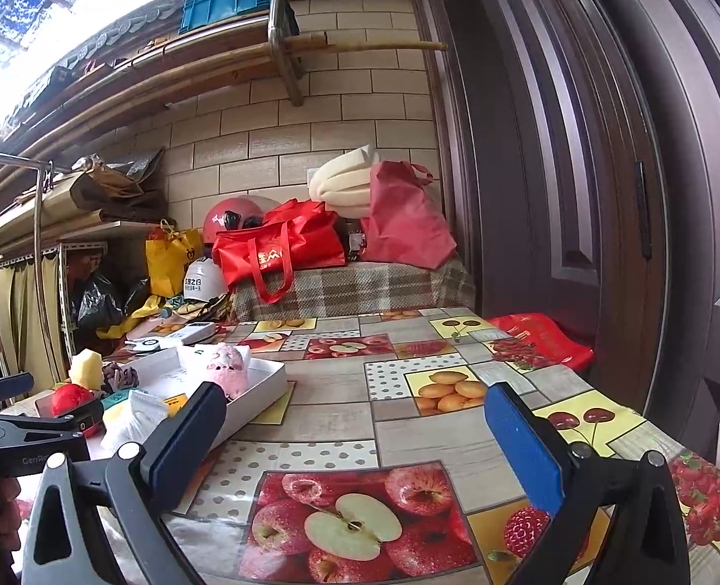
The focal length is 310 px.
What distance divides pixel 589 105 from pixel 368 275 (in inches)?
30.31

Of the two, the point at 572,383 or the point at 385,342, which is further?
the point at 385,342

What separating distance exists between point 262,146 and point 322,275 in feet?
2.312

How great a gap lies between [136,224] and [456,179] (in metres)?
1.133

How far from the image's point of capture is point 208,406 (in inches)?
3.56

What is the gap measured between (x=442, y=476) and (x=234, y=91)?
156.0cm

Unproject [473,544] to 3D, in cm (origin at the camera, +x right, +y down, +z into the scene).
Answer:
(7.7, 16.8, 14.6)

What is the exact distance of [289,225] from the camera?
0.896 meters

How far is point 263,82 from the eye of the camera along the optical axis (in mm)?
1133

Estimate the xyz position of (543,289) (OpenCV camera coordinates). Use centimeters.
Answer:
(55.4, -0.8, 82.0)

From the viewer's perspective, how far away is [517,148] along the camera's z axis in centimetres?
83.2

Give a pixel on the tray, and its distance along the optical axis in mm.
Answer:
(263, 389), 353 mm

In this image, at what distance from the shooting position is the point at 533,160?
78.6cm

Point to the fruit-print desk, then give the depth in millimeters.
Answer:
[409, 421], 323 millimeters

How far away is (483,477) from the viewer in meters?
0.212

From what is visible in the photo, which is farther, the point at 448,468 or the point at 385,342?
the point at 385,342

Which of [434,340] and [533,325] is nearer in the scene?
[434,340]

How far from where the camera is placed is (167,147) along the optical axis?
1.154m

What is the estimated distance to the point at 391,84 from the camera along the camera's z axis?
115.5cm
